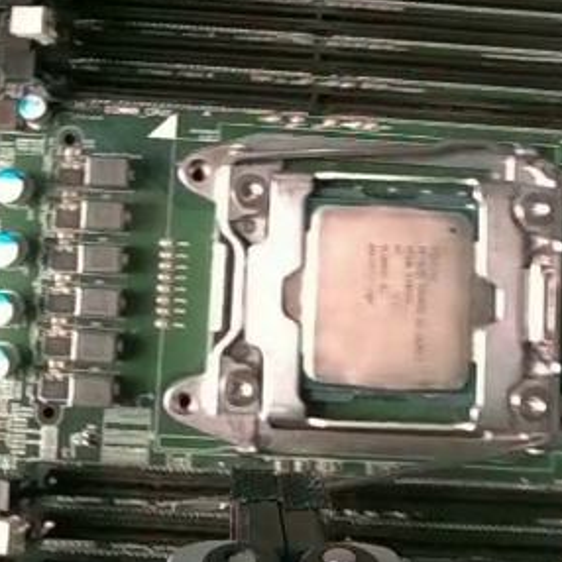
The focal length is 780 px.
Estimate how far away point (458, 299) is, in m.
0.183
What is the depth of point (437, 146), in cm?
19.2
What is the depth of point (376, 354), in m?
0.181
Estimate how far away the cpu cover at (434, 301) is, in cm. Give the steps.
Actual size ≈ 8.4 cm
Endpoints: (212, 291), (561, 308)
Apparent size = √((561 − 212)² + (308 − 291)²) = 349 px
Distance from the camera = focal length × actual size / apparent size = 780 × 8.4 / 349 = 18.8 cm
